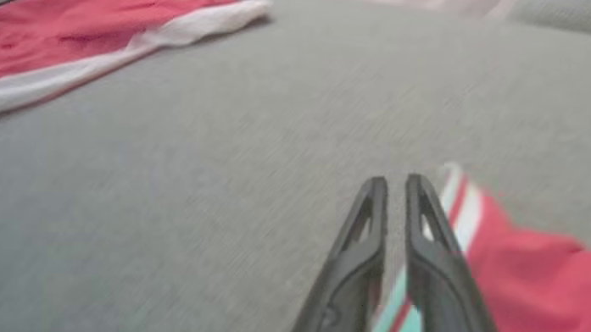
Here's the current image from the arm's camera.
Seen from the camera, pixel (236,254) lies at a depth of 19cm.
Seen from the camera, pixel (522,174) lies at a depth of 18cm.
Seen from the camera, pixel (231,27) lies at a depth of 38cm.
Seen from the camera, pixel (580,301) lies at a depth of 11cm.
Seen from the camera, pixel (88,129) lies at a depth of 31cm.
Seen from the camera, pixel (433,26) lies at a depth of 33cm.
